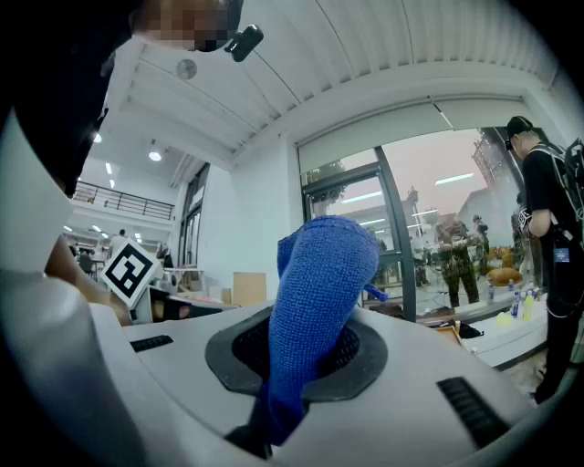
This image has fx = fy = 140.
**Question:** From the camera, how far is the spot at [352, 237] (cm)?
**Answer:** 6.0 cm

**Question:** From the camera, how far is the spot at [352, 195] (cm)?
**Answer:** 128.3 cm

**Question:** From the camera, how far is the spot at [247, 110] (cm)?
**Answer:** 135.8 cm

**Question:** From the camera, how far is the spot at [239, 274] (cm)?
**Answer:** 155.1 cm

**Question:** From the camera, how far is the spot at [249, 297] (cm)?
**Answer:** 140.0 cm

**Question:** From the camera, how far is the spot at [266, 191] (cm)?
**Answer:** 150.8 cm

